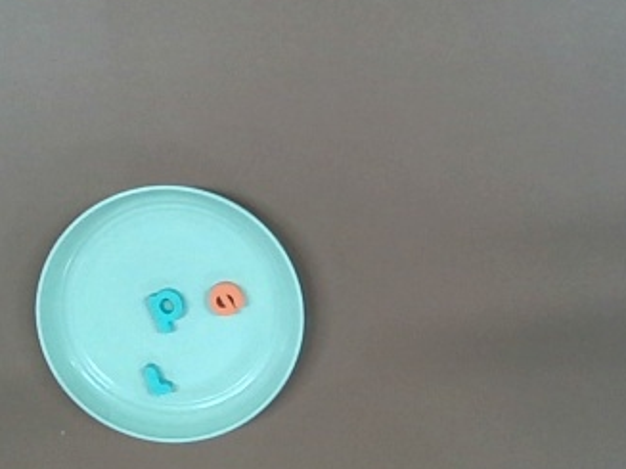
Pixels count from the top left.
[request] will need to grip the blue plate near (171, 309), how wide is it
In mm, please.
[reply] 198 millimetres
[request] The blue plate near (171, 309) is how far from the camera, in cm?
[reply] 56.7 centimetres
